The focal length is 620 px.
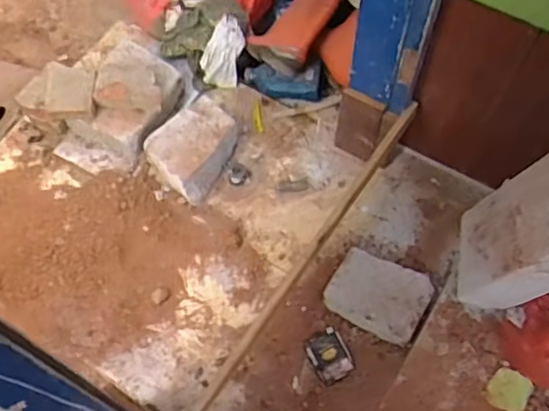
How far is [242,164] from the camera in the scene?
1.480m

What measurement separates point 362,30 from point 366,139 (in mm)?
288

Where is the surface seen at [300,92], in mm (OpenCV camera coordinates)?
(67, -286, 1552)

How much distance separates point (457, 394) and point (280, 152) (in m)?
0.690

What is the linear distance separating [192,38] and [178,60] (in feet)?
0.260

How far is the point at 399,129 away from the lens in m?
1.315

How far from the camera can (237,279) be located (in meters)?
1.386

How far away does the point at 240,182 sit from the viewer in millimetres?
1480

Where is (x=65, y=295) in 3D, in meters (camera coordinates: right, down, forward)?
(-0.461, 0.199, 1.372)

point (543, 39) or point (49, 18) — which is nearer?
point (543, 39)

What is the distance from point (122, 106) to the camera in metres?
1.480

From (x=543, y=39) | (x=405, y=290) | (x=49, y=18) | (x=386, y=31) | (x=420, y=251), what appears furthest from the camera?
(x=49, y=18)

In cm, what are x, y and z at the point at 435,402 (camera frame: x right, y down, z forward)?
(30.9, 37.7, 117.0)

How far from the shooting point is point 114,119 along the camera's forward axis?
1483 millimetres

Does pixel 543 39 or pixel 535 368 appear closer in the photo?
pixel 543 39

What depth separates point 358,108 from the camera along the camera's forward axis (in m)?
1.371

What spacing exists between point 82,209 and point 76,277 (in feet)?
0.574

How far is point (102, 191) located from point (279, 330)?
547mm

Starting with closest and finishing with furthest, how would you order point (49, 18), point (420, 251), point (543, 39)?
1. point (543, 39)
2. point (420, 251)
3. point (49, 18)

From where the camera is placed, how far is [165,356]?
1.327 m

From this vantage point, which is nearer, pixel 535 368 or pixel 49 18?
pixel 535 368

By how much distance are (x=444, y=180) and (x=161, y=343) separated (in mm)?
738

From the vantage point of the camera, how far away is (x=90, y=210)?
1.468 m
